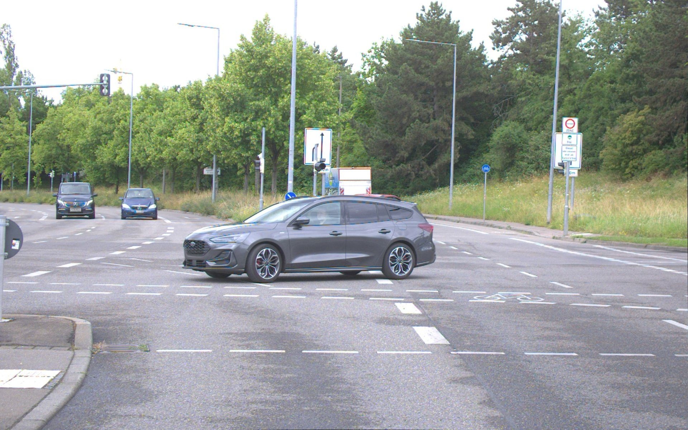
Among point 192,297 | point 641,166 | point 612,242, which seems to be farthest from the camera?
point 641,166

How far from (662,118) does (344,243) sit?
5377 cm

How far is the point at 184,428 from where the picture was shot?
7864 mm

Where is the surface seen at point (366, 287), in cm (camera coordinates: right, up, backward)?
(40, -123, -1984)

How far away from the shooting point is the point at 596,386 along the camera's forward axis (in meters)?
9.74

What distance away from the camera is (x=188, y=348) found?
11687mm

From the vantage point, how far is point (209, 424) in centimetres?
797

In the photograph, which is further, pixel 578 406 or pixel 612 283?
pixel 612 283

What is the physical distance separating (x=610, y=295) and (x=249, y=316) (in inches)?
267

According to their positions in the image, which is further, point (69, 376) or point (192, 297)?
point (192, 297)

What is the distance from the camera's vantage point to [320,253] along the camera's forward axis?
67.5 ft

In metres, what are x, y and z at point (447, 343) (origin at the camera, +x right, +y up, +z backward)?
(1.05, -1.31, -12.24)

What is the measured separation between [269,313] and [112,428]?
24.2 feet

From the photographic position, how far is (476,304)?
16768 millimetres

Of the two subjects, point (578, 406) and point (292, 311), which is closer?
point (578, 406)

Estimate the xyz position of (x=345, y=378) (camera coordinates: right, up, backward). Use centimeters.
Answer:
(3, -136, -1001)

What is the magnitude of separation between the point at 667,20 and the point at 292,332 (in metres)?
69.3

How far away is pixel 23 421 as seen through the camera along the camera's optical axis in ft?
25.6

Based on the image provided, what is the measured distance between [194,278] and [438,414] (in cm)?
1333

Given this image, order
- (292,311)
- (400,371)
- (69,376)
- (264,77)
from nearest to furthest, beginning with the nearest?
(69,376)
(400,371)
(292,311)
(264,77)

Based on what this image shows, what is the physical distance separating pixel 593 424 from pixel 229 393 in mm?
2691

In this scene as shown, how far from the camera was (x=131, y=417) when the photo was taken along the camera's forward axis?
27.1ft

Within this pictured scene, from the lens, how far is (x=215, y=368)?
34.2 feet
